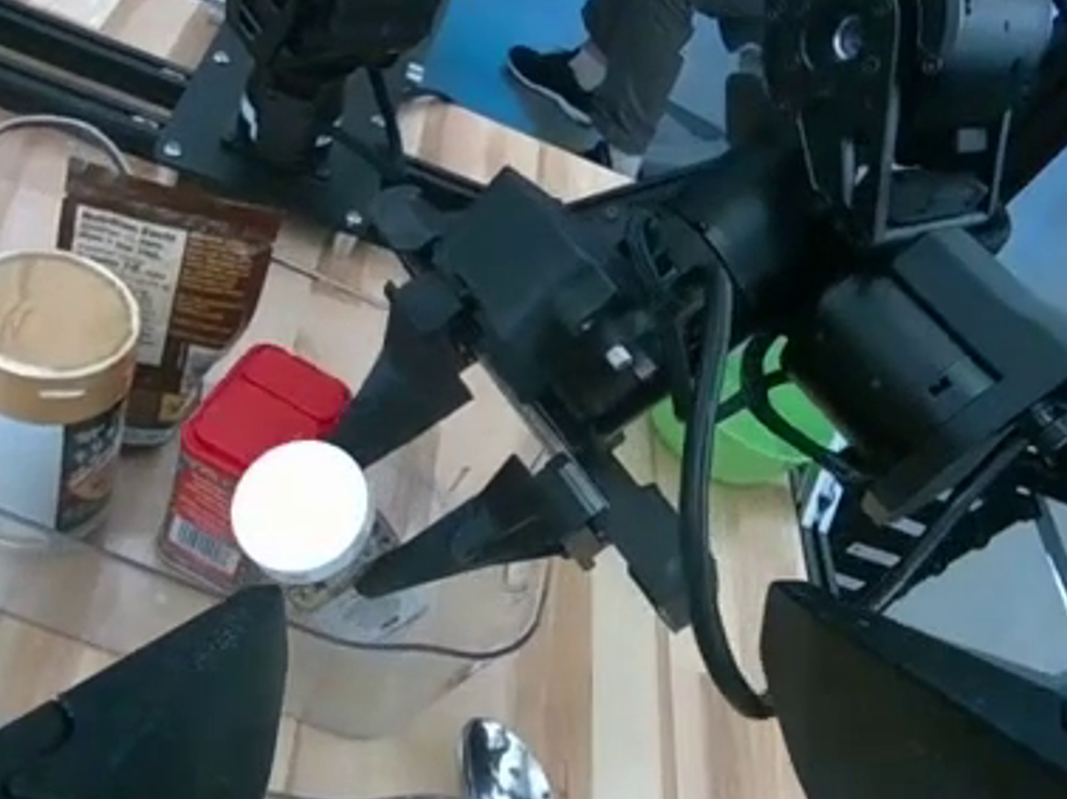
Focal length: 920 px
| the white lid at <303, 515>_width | 43 mm |
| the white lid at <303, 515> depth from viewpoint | 279 mm |
